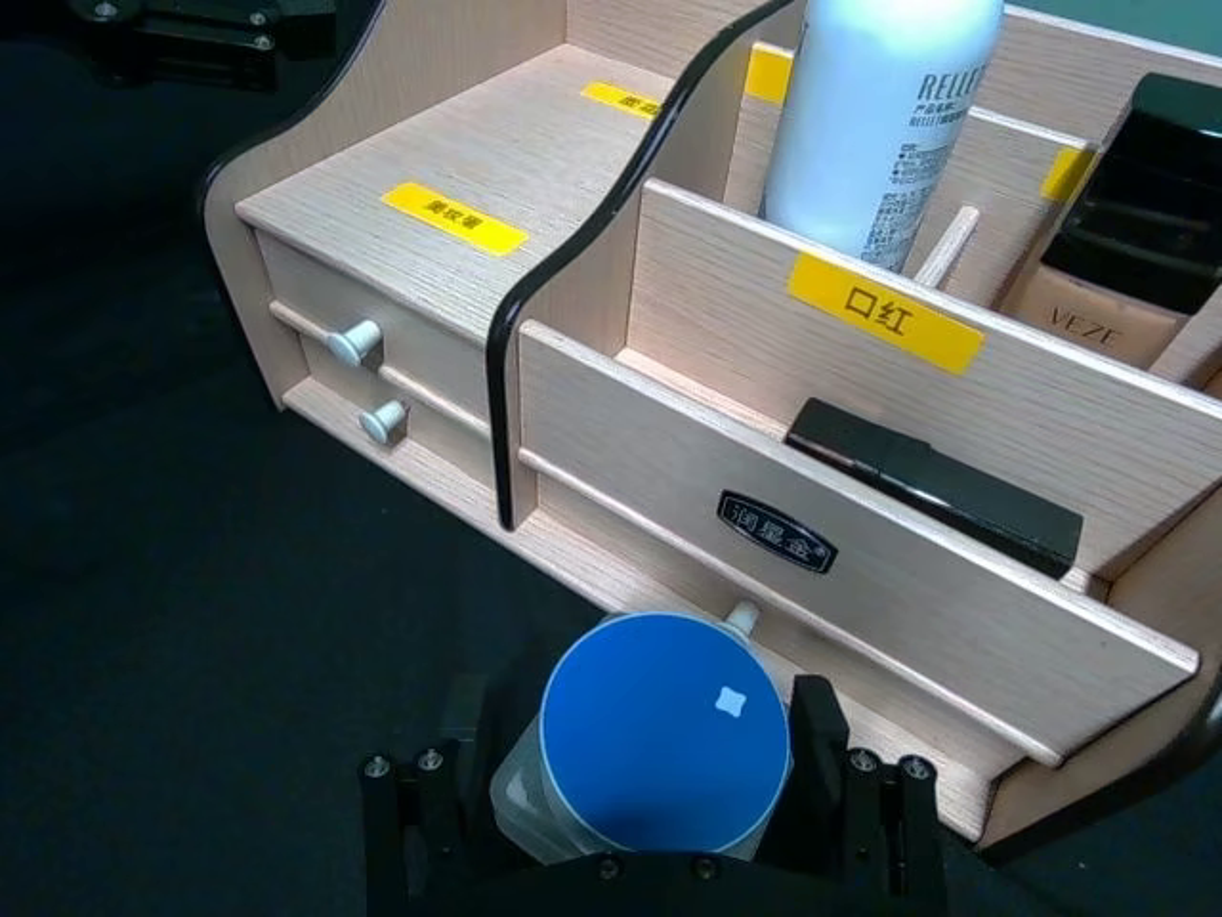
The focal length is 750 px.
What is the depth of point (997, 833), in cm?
18.5
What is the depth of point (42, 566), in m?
0.24
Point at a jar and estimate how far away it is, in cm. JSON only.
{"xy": [667, 730], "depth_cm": 16.0}
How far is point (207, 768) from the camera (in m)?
0.20
